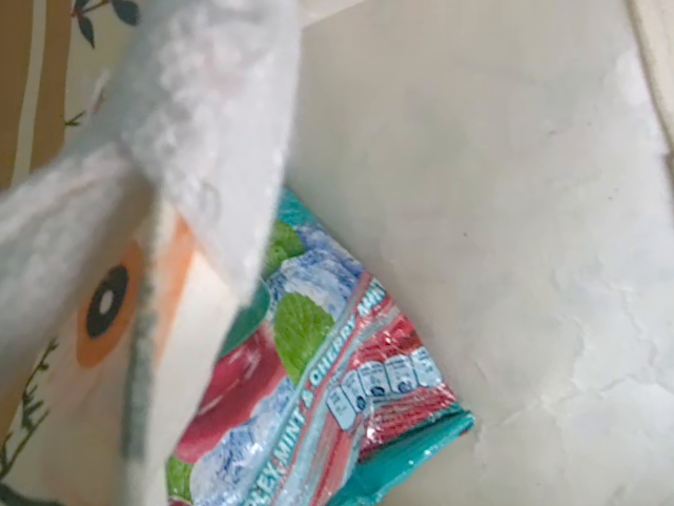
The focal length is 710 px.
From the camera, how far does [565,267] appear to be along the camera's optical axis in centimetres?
24.4

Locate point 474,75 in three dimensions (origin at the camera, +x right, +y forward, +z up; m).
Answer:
(0.036, 0.220, 0.048)

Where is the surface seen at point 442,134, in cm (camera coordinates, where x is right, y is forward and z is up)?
(2.9, 23.5, 3.4)

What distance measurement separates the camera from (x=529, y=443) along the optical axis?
0.273 m

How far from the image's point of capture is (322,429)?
0.772 feet

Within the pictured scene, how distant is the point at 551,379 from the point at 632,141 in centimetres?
8.1

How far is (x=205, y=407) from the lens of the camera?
0.214m

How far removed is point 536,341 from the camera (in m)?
0.259

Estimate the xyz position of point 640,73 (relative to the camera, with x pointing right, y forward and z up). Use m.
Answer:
(0.069, 0.202, 0.042)

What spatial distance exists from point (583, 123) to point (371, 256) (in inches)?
3.08

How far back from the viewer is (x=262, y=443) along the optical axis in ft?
0.725

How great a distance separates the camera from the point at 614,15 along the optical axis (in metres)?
0.194

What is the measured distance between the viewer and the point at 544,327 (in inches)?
10.10

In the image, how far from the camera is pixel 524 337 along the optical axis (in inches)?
10.21
